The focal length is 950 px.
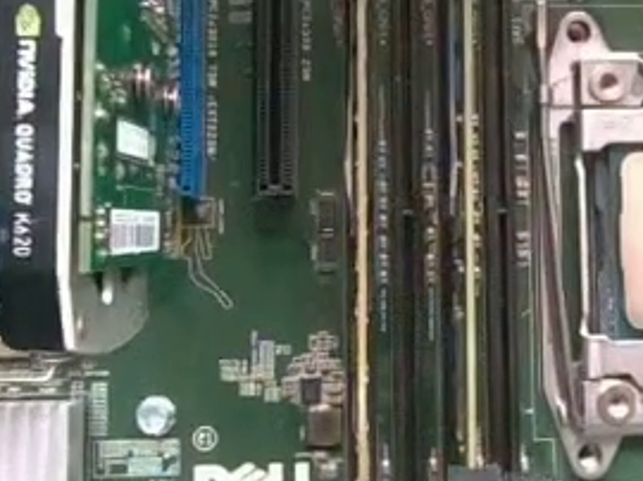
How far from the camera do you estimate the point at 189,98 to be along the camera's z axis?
0.672 feet

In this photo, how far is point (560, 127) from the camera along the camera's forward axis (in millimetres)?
204

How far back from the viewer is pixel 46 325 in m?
0.144

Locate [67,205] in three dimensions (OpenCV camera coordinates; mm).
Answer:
(-36, -5, 141)

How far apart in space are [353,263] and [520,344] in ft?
0.134

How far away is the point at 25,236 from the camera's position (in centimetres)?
14.1

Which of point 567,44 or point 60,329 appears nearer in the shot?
point 60,329

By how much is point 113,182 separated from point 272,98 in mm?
62

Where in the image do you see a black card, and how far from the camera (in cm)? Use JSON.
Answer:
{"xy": [32, 44], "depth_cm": 14.1}

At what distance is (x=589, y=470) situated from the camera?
0.674 feet

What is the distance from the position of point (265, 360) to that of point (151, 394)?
2.5 cm

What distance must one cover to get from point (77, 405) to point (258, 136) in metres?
0.067

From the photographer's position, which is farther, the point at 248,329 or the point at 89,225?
the point at 248,329

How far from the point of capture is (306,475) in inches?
8.24

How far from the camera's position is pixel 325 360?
209 millimetres

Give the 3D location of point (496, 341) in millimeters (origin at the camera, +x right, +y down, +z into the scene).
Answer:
(38, 22, 205)

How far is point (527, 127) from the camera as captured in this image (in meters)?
0.206
